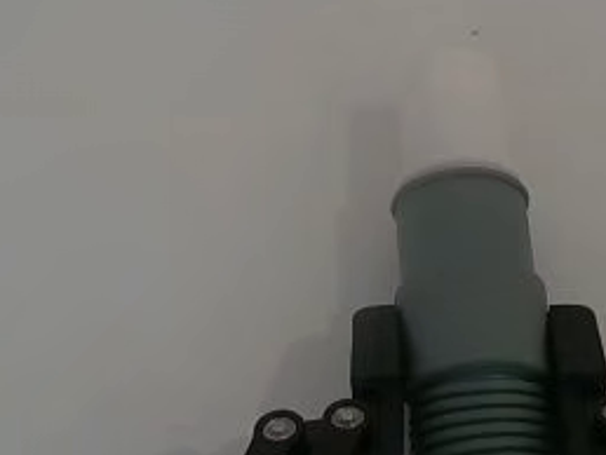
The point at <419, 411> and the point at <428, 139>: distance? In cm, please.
Approximately 5.2 cm.
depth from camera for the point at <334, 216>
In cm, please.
Approximately 18.8 cm.
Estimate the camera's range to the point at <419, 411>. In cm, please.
Approximately 15.6 cm.
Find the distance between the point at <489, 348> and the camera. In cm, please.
Approximately 15.3 cm.
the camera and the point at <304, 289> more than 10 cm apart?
Yes.
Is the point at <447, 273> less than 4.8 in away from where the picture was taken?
No.
